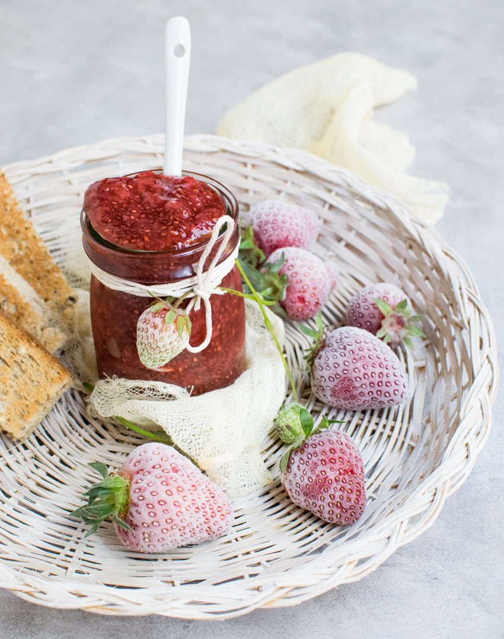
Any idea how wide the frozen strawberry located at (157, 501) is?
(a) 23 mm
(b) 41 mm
b
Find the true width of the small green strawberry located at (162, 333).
20 mm
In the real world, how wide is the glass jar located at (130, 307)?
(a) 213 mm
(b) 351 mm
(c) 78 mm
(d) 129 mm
c
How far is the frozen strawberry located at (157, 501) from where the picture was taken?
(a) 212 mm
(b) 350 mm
b
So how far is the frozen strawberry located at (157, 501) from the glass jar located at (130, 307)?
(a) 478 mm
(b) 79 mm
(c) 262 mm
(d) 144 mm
b
